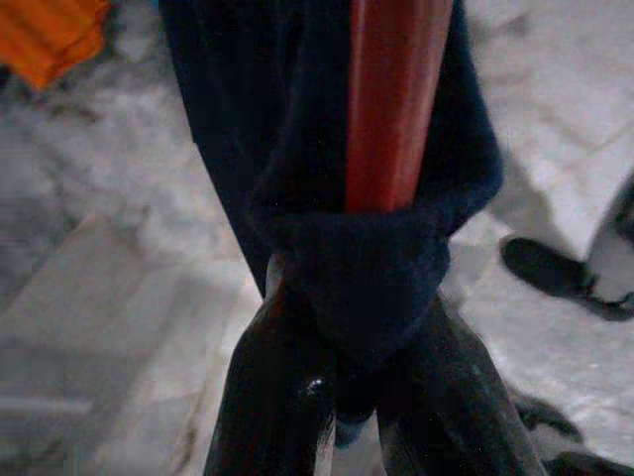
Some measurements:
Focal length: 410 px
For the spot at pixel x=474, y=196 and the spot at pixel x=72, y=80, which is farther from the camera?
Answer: spot at pixel x=72, y=80
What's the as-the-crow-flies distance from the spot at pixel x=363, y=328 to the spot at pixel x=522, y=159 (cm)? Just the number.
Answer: 69.6
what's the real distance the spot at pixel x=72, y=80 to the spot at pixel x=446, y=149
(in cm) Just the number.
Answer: 107.0
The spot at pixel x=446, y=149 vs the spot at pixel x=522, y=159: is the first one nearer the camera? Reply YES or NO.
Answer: YES.
